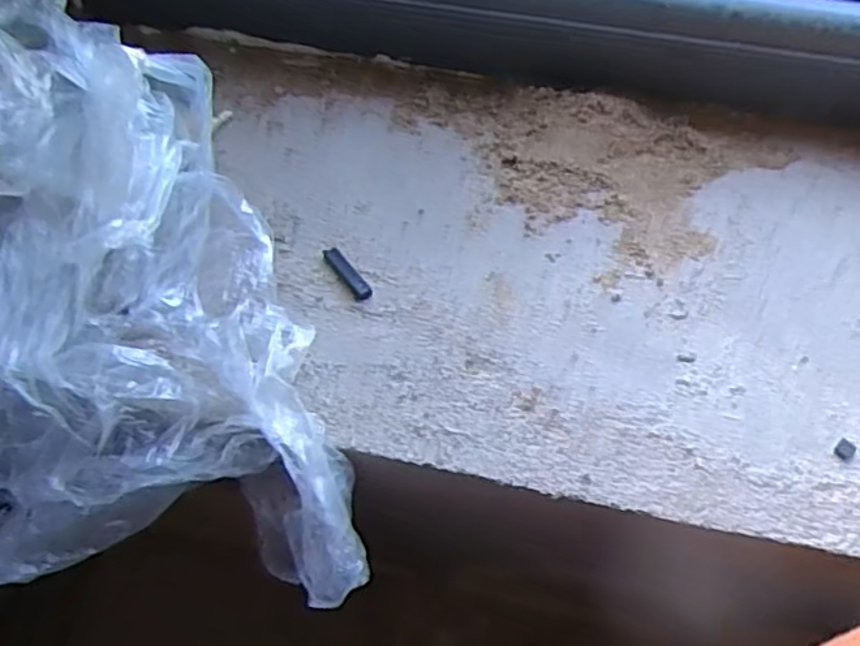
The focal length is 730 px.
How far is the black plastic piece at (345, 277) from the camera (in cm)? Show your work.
Endpoints: (327, 249), (367, 299)
Real span ≈ 3.3 cm
Apparent span = √((367 - 327)² + (299 - 249)²) = 64 px
Depth = focal length · real span / apparent span = 730 · 3.3 / 64 = 37.6 cm
